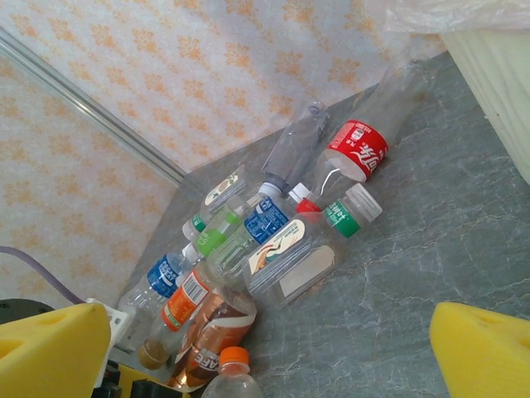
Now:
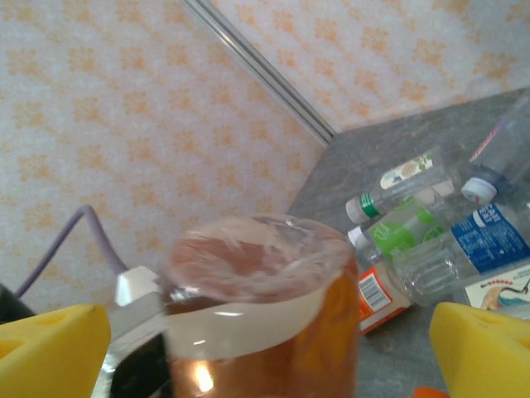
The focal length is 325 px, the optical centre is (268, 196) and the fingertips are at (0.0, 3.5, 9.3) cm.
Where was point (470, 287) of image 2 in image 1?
[251, 257]
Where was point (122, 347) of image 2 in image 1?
out of view
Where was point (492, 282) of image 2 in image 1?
[263, 248]
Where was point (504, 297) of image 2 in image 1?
[268, 256]
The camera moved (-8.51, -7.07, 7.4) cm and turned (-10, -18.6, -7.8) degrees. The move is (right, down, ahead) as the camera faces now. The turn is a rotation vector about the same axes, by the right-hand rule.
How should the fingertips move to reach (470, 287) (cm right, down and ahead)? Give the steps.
Same point in image 1: (251, 257)
Lens distortion: small
With the camera's turn undone = (251, 257) rotated by (10, 18.6, 7.8) degrees = (354, 205)
Parallax in x = 354 - 470 = -116 px
Pixels from centre = 354 - 268 = 86 px
Depth = (focal length * move right - pixels from centre * move ahead) / parallax = (325 * (-8.51) - 86 * 7.4) / (-116) = (-2765.75 - 636.4) / (-116) = -3402.15 / (-116) = 29.3 cm
Right of the camera ~ 18.5 cm
Down from the camera ~ 8.3 cm
Offset = (right, down, depth) - fingertips = (18.5, 8.3, 29.3) - (0.0, 3.5, 9.3) = (18.5, 4.8, 20.0) cm
Between the fingers? no
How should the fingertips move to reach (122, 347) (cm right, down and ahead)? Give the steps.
Same point in image 1: out of view, so can't triangulate
Depth ~ 12.8 cm
Right of the camera = (x - centre x) * depth / focal length = (122 - 268) * 12.8 / 325 = -5.8 cm
Down from the camera = (y - centre y) * depth / focal length = (347 - 196) * 12.8 / 325 = 5.9 cm
Offset = (right, down, depth) - fingertips = (-5.8, 5.9, 12.8) - (0.0, 3.5, 9.3) = (-5.8, 2.4, 3.5) cm
Between the fingers? no
